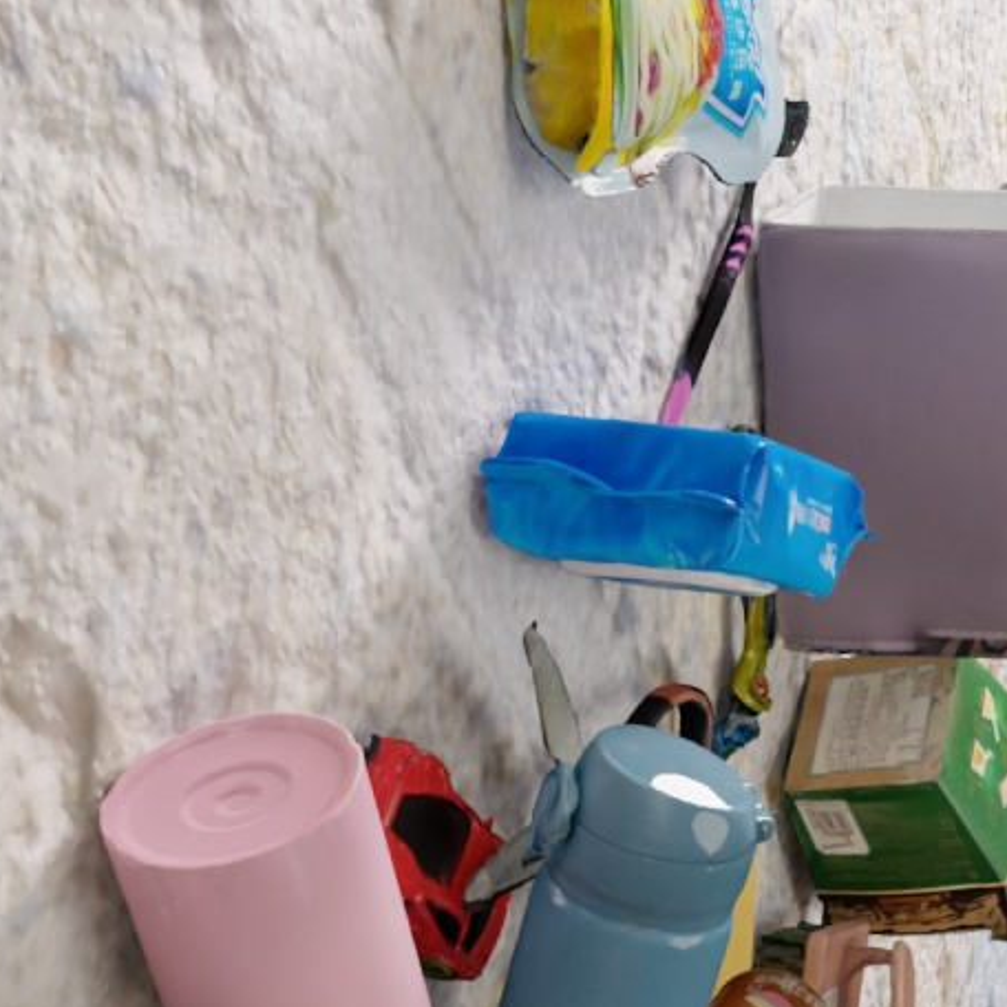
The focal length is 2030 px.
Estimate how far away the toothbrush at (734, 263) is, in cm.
81.2
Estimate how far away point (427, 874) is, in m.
0.613
